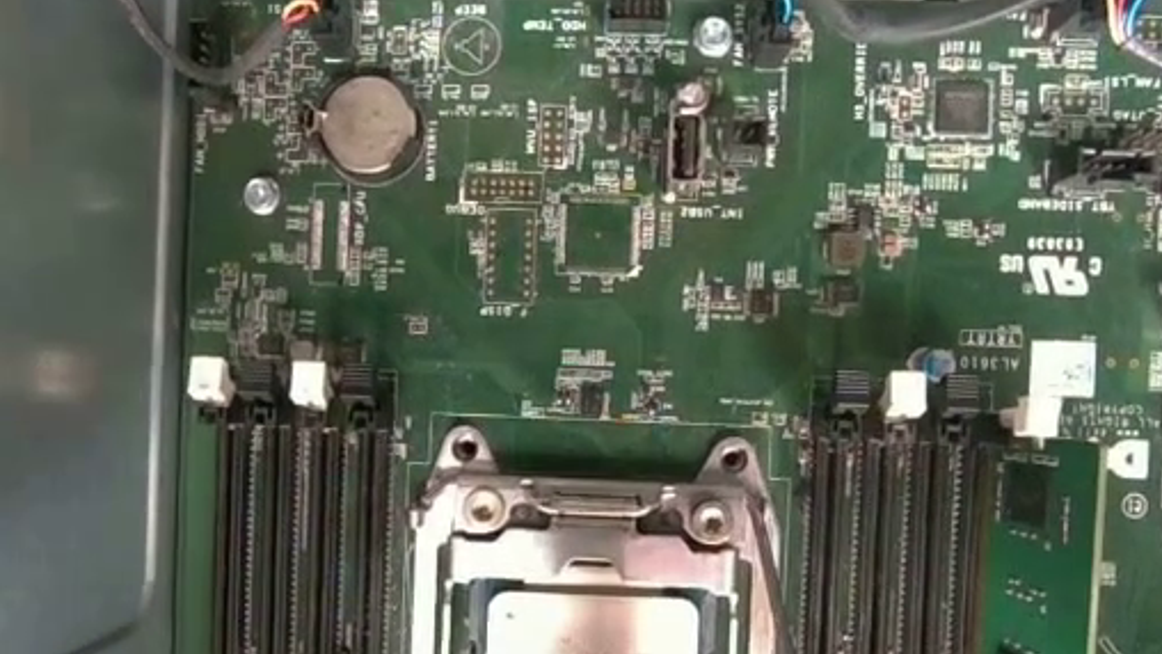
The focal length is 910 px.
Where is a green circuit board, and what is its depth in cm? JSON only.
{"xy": [595, 277], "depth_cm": 19.1}
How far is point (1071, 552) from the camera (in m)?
0.157
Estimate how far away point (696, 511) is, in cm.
18.2
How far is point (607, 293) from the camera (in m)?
0.190
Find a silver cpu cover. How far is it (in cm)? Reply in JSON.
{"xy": [579, 602], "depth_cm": 18.3}
